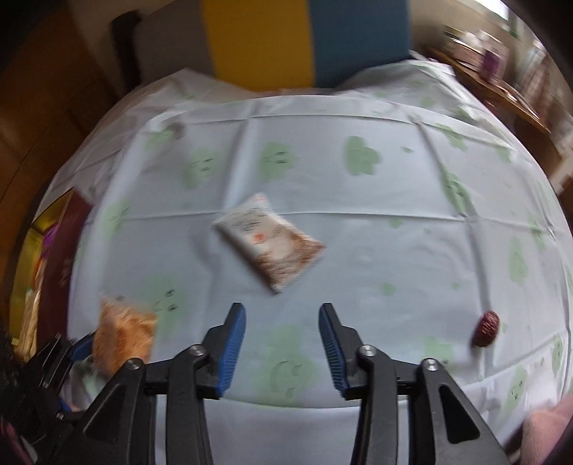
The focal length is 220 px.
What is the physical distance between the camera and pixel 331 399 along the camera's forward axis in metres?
0.131

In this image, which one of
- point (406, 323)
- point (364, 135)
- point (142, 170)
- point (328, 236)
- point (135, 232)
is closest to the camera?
point (406, 323)

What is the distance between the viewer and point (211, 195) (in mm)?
224

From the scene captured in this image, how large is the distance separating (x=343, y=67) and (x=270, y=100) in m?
0.542

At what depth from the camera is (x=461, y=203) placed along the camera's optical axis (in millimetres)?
185

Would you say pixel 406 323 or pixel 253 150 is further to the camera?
pixel 253 150

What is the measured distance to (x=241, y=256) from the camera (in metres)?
0.191

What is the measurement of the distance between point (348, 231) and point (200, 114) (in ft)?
1.018

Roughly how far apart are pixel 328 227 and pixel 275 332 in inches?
3.98

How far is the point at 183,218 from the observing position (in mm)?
217

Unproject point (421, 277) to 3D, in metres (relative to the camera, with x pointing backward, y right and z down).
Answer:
(-0.162, 0.121, 0.024)

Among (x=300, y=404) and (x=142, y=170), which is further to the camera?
(x=142, y=170)

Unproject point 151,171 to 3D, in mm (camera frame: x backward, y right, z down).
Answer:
(-258, -184, -110)

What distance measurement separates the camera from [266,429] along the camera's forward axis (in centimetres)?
12.5

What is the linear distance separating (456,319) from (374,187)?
15.3 cm

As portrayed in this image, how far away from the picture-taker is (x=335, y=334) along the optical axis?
87 mm

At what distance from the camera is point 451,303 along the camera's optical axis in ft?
0.482

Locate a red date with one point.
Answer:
[485,327]
